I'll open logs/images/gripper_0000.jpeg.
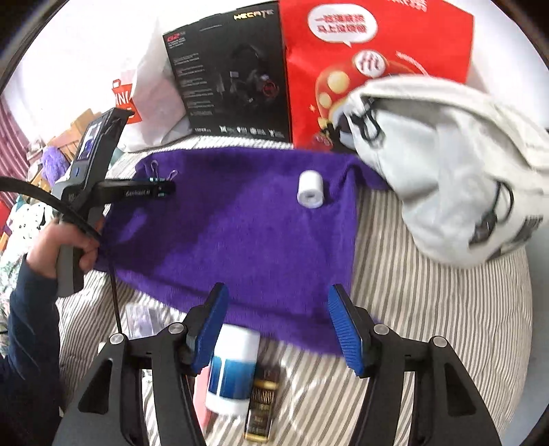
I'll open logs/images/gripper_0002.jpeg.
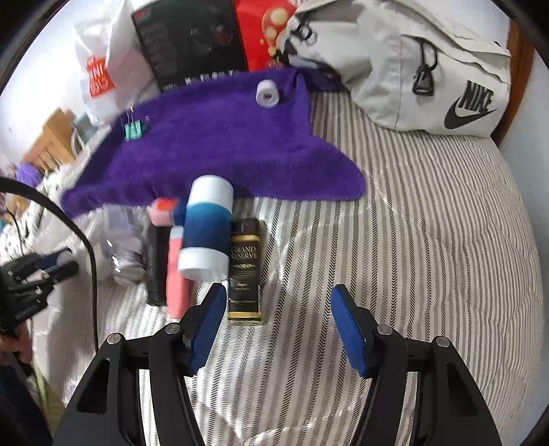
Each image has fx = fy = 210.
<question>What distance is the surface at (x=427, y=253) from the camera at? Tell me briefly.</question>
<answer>Maybe 14.0 cm.</answer>
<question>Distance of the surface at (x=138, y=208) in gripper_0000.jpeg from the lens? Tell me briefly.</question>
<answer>The surface at (x=138, y=208) in gripper_0000.jpeg sits about 27.7 cm away.</answer>
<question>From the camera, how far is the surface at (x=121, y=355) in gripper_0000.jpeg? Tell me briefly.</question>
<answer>I'd estimate 5.2 cm.</answer>
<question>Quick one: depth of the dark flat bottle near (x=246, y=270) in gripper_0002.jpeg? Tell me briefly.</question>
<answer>14.1 cm from the camera.</answer>
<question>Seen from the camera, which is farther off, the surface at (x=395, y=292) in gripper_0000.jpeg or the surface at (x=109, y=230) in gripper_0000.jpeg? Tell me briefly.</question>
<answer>My answer is the surface at (x=109, y=230) in gripper_0000.jpeg.</answer>
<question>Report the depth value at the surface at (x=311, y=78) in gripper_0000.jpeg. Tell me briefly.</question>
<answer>20.5 cm or so.</answer>
